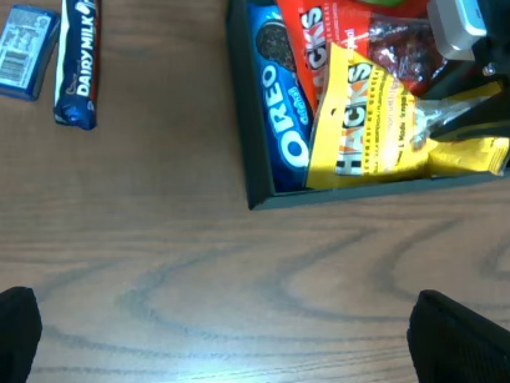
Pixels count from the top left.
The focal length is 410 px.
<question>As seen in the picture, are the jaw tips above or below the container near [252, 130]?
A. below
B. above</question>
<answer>A</answer>
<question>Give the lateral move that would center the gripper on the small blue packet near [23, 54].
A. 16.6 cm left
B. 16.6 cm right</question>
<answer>A</answer>
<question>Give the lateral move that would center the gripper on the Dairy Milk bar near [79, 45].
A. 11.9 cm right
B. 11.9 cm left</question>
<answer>B</answer>
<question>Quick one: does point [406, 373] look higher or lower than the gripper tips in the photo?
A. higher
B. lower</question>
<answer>B</answer>
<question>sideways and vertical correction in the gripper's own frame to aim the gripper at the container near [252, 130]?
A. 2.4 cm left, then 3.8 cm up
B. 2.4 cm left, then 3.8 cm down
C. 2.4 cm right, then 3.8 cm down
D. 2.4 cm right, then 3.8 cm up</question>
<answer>C</answer>
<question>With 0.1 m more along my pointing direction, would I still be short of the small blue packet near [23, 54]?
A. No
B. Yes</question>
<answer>B</answer>
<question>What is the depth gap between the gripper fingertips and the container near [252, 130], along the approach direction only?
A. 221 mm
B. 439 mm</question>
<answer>A</answer>
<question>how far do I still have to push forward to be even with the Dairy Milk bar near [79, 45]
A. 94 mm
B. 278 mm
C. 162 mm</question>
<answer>B</answer>
